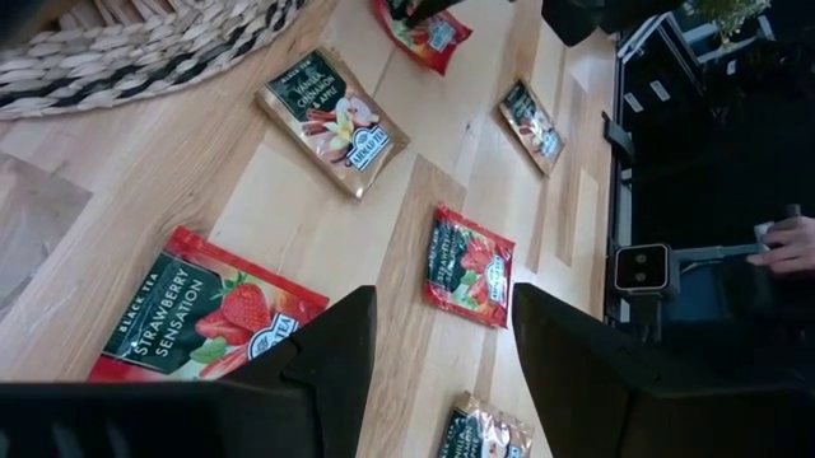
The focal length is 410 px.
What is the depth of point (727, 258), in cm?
135.8
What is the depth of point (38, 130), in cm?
15.2
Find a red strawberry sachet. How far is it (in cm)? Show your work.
Location: (471, 252)
Edges: (464, 315), (474, 224)
Size in the image = √((474 - 464)² + (315 - 224)²) = 92 px
Real size ≈ 6.3 cm
Distance from the camera = focal length × real size / size in the image = 410 × 6.3 / 92 = 28.1 cm
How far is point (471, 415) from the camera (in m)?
0.248
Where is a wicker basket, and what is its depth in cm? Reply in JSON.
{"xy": [85, 68], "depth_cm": 16.1}
